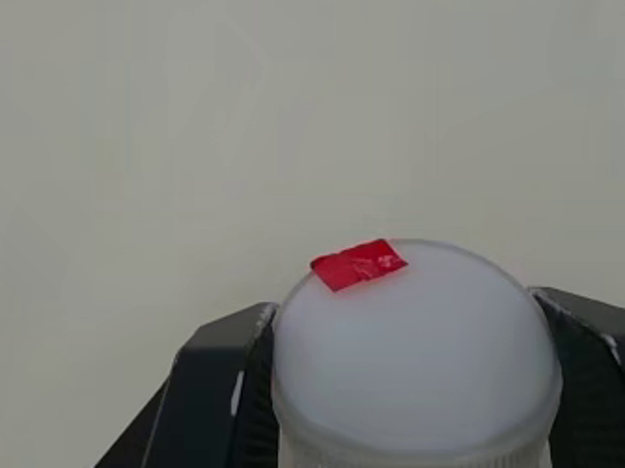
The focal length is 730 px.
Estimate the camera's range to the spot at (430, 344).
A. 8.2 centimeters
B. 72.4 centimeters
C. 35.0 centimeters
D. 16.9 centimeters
A. 8.2 centimeters

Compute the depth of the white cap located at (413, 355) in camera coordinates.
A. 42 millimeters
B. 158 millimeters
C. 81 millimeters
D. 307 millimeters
C. 81 millimeters

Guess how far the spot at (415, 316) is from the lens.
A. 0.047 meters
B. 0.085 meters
B. 0.085 meters

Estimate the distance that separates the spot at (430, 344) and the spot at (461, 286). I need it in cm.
1.0 centimeters

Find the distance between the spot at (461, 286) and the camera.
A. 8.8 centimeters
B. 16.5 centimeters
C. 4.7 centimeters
A. 8.8 centimeters

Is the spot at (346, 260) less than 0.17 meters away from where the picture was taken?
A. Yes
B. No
A. Yes

